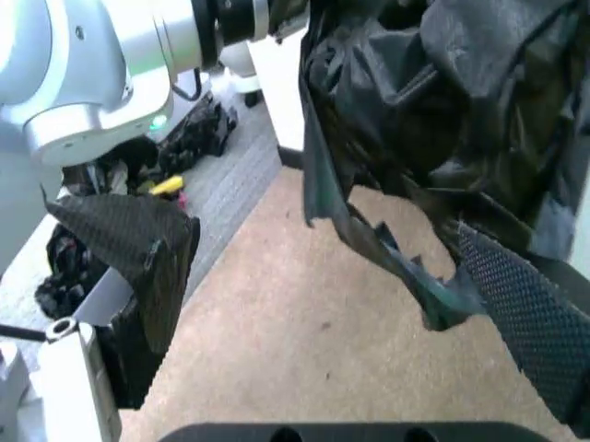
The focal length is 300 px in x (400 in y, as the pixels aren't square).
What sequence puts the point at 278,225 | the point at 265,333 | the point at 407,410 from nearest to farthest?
the point at 407,410, the point at 265,333, the point at 278,225

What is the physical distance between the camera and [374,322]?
1.898 ft

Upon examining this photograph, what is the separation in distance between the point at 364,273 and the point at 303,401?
23.6 centimetres

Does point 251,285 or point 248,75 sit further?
point 248,75

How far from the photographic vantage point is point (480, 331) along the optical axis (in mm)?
505

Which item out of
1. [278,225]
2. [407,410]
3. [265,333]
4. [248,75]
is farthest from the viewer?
[248,75]

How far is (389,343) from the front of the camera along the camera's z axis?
54.7 cm

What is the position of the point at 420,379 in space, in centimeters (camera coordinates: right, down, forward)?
(21.4, 19.8, 49.6)

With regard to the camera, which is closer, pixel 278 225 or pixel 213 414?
pixel 213 414

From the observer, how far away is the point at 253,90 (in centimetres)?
127.4

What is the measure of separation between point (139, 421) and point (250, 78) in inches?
37.98

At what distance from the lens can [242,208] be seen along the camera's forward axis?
0.92 meters

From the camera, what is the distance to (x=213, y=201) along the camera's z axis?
992mm

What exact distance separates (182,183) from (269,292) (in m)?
0.57

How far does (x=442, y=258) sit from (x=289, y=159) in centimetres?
51.0

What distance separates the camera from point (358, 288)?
24.89 inches

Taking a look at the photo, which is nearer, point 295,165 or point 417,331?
point 417,331

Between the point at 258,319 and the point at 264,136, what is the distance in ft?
1.99

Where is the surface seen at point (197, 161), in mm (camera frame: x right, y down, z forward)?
(-375, -179, 1182)

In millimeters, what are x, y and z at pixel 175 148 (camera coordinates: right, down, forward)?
(-439, -206, 1118)

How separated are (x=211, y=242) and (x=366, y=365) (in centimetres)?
52.3

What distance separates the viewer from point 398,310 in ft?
1.89

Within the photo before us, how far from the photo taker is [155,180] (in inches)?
43.07
